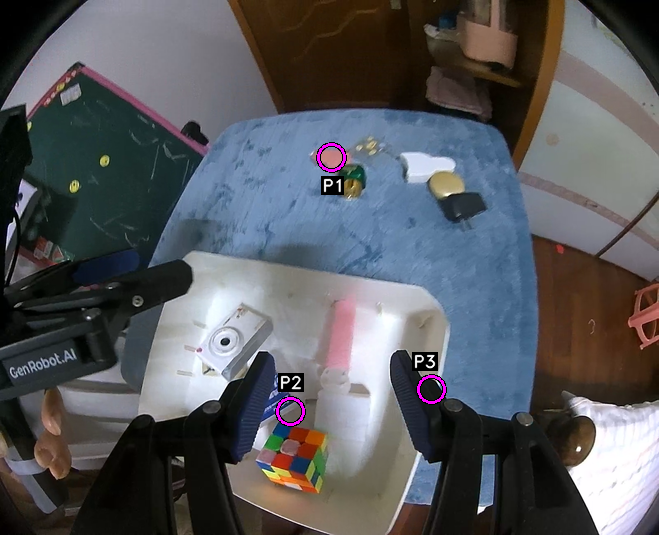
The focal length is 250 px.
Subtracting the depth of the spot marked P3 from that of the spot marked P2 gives 19 centimetres.
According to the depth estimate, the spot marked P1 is 38 centimetres from the camera.
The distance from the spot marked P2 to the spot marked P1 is 38 centimetres.
